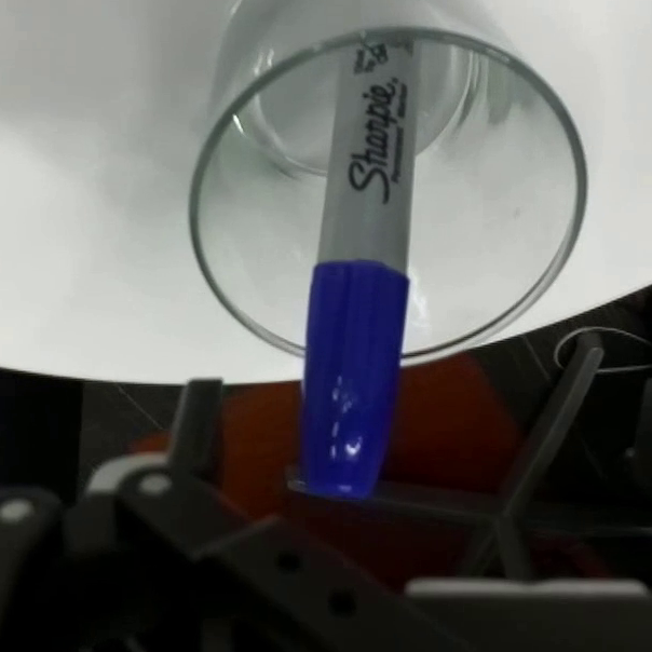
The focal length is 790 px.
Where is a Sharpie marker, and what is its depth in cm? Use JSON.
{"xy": [362, 265], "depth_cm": 17.6}
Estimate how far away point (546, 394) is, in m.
1.33
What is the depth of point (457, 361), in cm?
129.4
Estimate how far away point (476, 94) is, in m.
0.23
